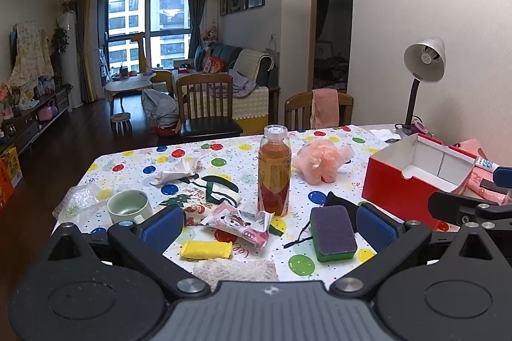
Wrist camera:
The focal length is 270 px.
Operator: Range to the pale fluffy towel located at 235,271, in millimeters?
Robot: 366 millimetres
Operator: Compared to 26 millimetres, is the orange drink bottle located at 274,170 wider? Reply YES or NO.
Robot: YES
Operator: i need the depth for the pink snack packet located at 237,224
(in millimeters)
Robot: 464 millimetres
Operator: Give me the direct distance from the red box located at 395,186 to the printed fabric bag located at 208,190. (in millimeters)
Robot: 401 millimetres
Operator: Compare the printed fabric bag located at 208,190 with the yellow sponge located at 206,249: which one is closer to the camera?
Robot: The yellow sponge
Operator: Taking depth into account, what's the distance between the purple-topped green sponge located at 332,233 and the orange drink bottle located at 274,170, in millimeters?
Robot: 156 millimetres
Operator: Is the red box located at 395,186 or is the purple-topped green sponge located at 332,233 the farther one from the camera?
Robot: The red box
